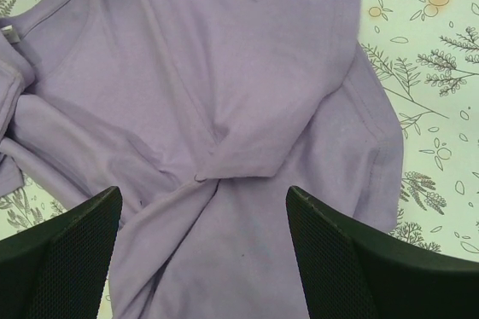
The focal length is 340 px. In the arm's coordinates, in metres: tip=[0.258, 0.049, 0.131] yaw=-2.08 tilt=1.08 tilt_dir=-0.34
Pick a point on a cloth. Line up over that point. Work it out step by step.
Cloth: pixel (195, 77)
Going straight down, the gripper lands at: (252, 201)
Offset right in the picture ≈ -0.047 m
Offset up in the picture ≈ 0.108 m
Picture right, in the arm's axes = (cos(yaw), sin(yaw)) = (cos(-2.08), sin(-2.08)) = (-0.487, -0.873)
Picture up, in the arm's axes = (-sin(yaw), cos(yaw)) = (0.873, -0.487)
Move = offset right × picture right + offset up × picture up = -0.047 × (-0.487, -0.873) + 0.108 × (0.873, -0.487) = (0.117, -0.012) m
Target = tip + move = (0.258, 0.049) + (0.117, -0.012) = (0.375, 0.037) m
Distance to move = √(0.117² + (-0.012)²) = 0.118 m
Lined up to begin with (within 0.02 m)? 0.118 ≥ 0.02, so no
